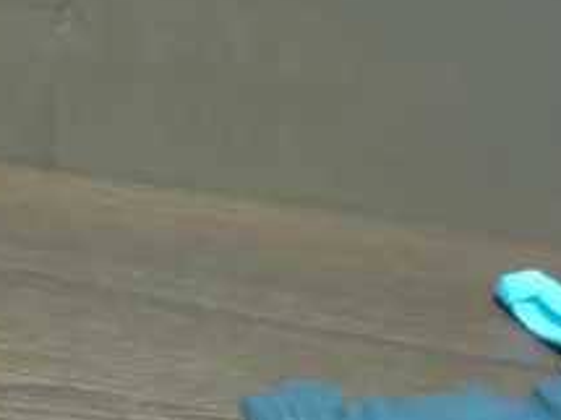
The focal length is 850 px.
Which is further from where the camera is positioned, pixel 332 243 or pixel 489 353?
pixel 332 243

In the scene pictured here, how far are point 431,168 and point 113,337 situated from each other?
28.7 centimetres

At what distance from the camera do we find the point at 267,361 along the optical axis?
1.492 ft

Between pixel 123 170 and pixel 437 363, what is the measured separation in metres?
0.265

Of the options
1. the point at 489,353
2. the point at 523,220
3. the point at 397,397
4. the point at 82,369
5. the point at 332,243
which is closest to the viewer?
the point at 82,369

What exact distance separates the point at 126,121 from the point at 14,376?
0.256 metres

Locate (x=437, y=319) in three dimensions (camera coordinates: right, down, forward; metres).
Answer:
(0.087, 0.064, 0.530)

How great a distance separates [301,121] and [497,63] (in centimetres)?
13.1

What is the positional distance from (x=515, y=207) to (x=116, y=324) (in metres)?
0.323

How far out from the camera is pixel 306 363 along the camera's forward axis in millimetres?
462

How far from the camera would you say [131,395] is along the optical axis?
1.330ft

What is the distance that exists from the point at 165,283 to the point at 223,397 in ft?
0.350

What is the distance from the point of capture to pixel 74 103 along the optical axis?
599 millimetres

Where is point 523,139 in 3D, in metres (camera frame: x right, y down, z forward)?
(0.160, -0.049, 0.630)

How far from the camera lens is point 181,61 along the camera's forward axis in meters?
0.591

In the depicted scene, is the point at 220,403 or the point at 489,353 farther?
the point at 489,353

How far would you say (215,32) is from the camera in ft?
1.916

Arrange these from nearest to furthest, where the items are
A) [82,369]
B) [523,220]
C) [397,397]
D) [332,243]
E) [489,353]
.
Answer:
[82,369], [397,397], [489,353], [332,243], [523,220]

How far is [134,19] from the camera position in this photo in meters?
0.577

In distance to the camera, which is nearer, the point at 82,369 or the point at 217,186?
the point at 82,369

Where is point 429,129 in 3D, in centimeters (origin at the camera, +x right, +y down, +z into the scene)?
(9.8, -5.6, 62.3)

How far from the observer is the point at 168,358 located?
1.438 feet

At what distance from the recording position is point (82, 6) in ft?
1.869
